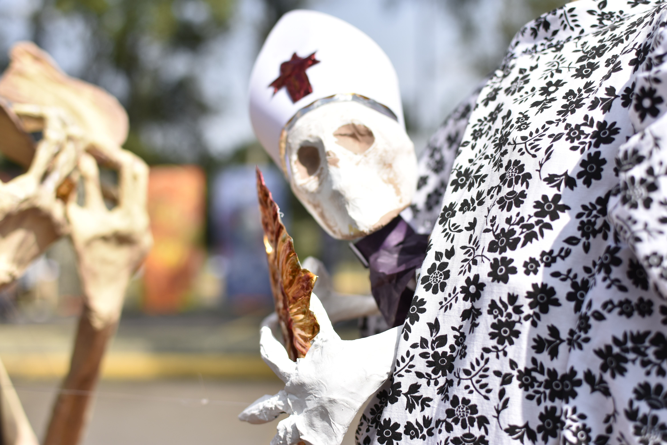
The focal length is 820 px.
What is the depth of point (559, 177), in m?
0.743
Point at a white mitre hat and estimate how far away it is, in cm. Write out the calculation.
Position in the image: (324, 72)
Opposite edges: (249, 89), (388, 57)
Apparent size = √((388 − 249)² + (89 − 57)²) = 143 px
Actual size ≈ 16.5 cm
Depth = focal length × actual size ÷ apparent size = 820 × 16.5 ÷ 143 = 94.6 cm
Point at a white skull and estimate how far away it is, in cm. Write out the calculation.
Position in the image: (350, 167)
Opposite edges: (307, 112), (390, 220)
Apparent size = √((390 − 307)² + (220 − 112)²) = 136 px
Actual size ≈ 15.0 cm
Depth = focal length × actual size ÷ apparent size = 820 × 15.0 ÷ 136 = 90.4 cm
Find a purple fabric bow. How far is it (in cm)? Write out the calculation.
Position in the image: (392, 266)
Opposite edges: (392, 219), (392, 326)
Apparent size = 326 − 219 = 107 px
Actual size ≈ 11.7 cm
Depth = focal length × actual size ÷ apparent size = 820 × 11.7 ÷ 107 = 89.7 cm
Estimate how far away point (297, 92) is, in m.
0.927
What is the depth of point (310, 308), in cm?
76.3
